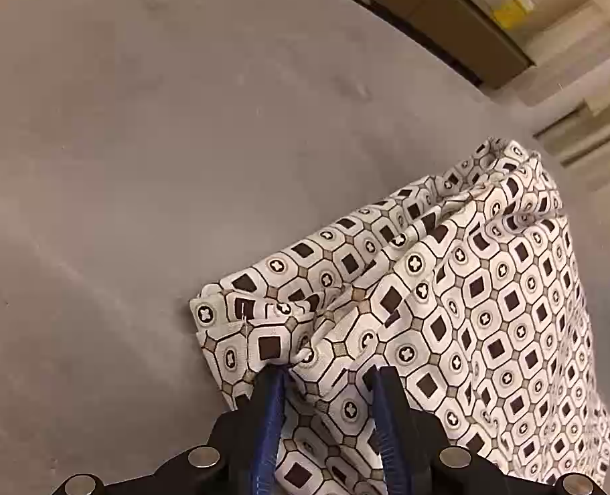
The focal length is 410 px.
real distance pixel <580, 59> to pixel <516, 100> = 0.4 meters
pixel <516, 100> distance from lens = 1.6 meters
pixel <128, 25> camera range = 0.2 meters
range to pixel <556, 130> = 1.7 meters
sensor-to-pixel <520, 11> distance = 1.3 meters
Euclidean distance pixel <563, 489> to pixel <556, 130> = 2.1 meters
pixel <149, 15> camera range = 0.2 meters
